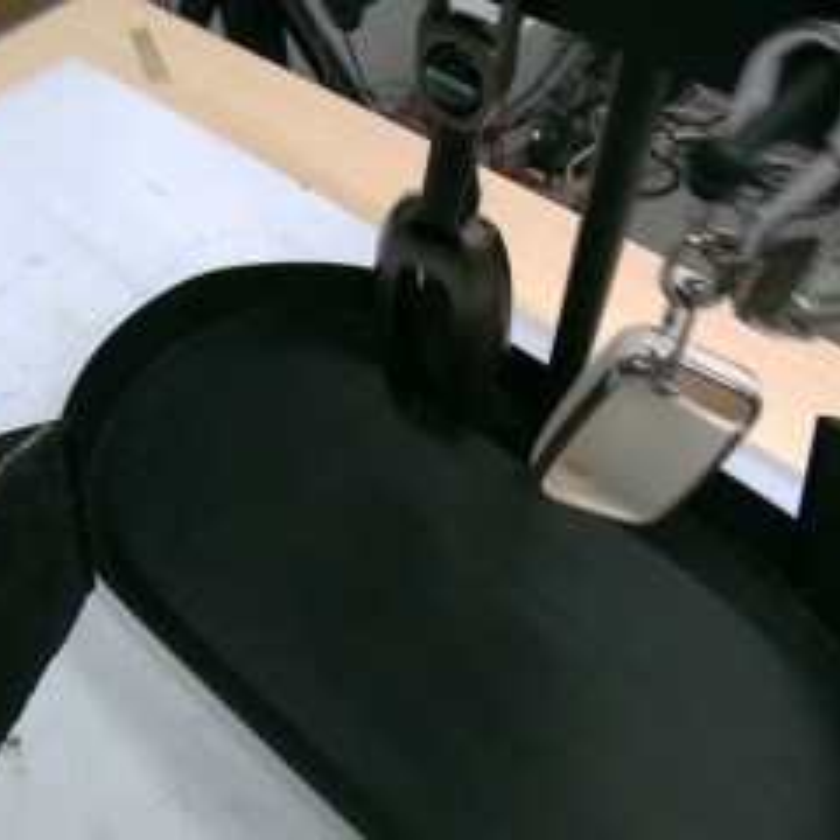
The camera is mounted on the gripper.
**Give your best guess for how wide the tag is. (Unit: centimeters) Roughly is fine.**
4

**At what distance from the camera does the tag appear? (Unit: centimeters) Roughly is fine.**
17

